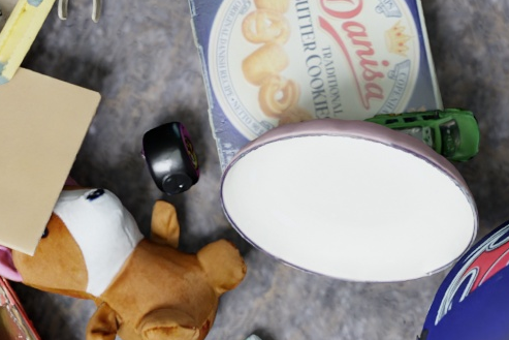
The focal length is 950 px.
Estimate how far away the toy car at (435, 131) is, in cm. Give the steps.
Edges: (366, 120), (476, 120)
Real span ~ 8.4 cm
Span in the image = 476 - 366 = 110 px
Distance = focal length * real span / span in the image = 950 * 8.4 / 110 = 72.5 cm
